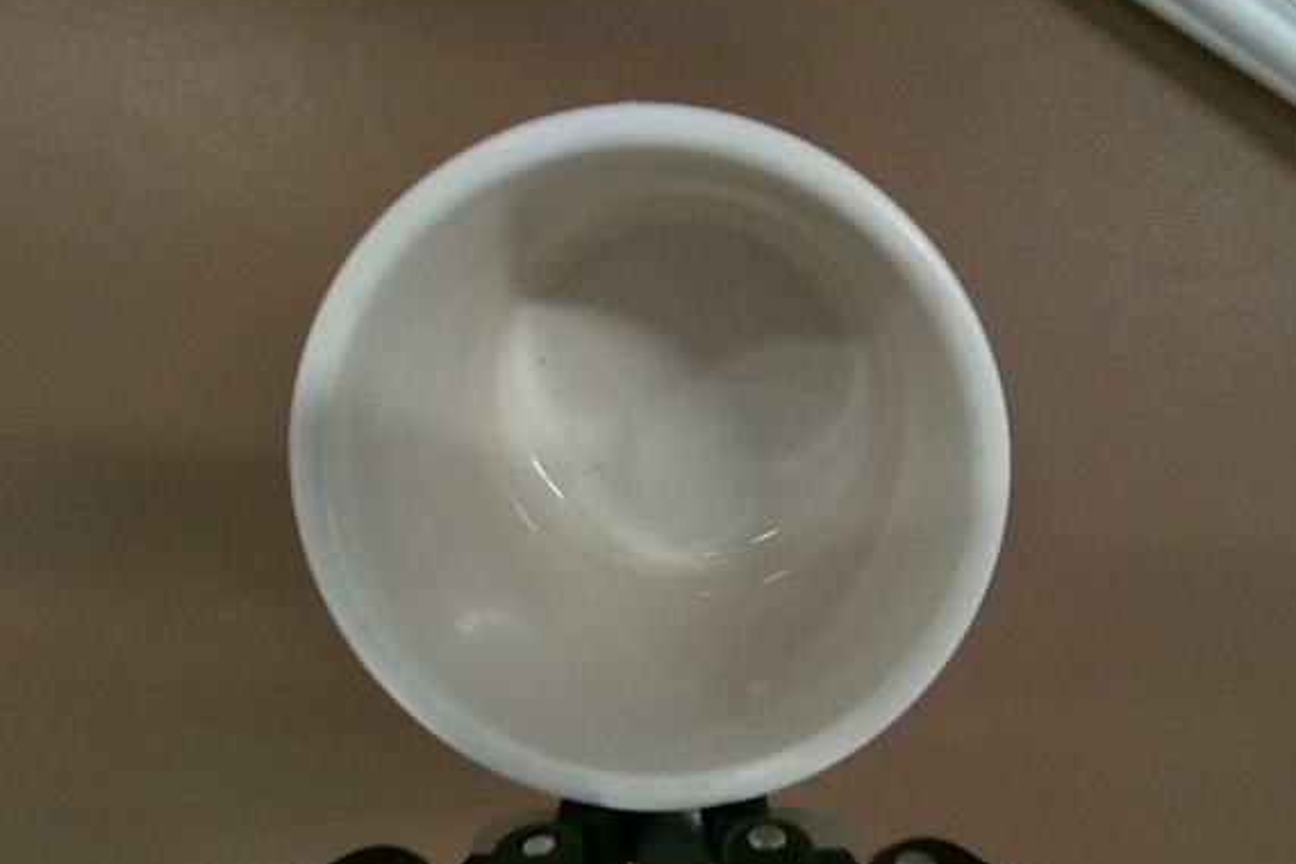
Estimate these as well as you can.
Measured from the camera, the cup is 20.1 centimetres away.
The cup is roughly 10.3 centimetres across.
